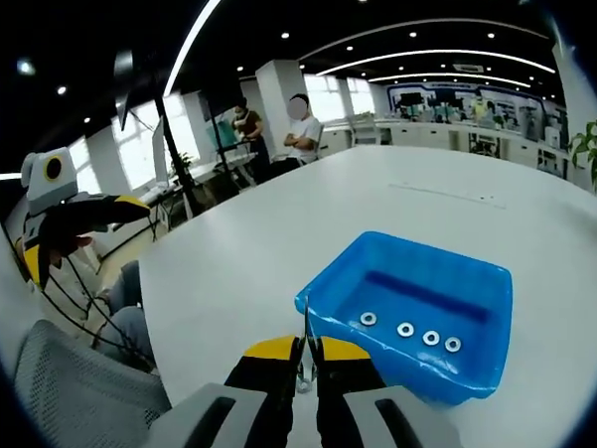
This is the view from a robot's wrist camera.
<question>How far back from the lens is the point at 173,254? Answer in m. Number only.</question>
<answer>0.4</answer>
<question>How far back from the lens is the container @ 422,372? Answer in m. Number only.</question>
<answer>0.1</answer>
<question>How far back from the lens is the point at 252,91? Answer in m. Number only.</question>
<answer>4.1</answer>
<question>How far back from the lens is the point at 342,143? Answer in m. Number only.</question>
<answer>3.0</answer>
